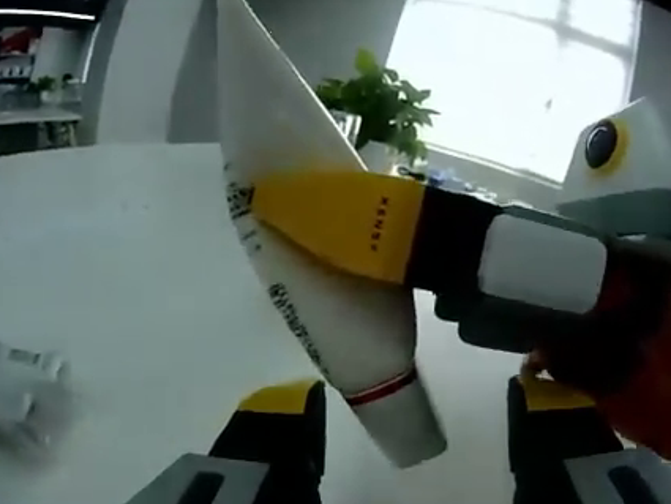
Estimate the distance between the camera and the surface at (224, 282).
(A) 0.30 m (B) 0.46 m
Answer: A
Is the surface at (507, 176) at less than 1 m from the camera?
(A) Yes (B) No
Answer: B
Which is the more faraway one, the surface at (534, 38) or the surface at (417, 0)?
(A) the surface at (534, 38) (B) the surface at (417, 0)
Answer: B
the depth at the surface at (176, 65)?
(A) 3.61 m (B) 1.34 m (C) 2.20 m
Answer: C
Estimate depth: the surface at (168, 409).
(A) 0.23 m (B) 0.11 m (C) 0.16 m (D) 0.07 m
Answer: C
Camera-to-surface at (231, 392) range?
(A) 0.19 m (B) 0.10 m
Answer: A
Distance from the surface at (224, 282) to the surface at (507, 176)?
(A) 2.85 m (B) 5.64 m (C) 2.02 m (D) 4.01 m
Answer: C
